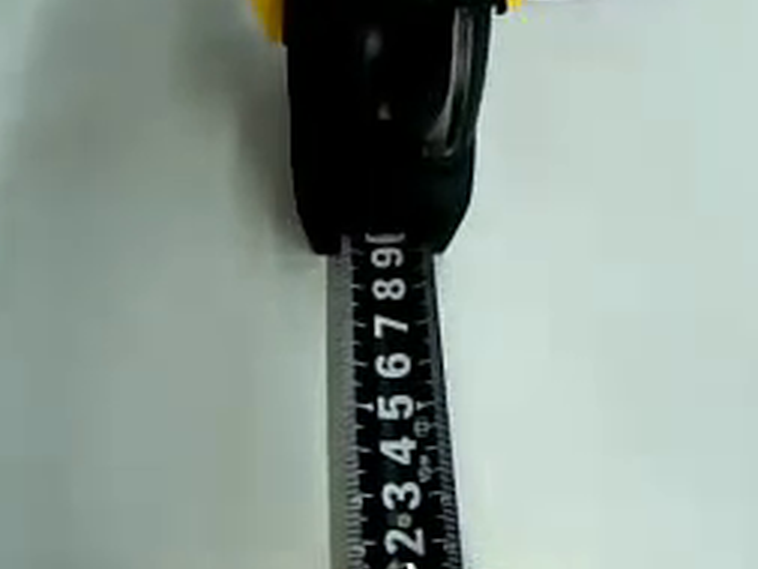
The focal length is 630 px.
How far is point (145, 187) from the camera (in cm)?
17.4
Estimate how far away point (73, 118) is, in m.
0.186
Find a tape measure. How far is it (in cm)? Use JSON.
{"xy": [396, 504], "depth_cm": 12.1}
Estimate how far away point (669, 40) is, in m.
0.230
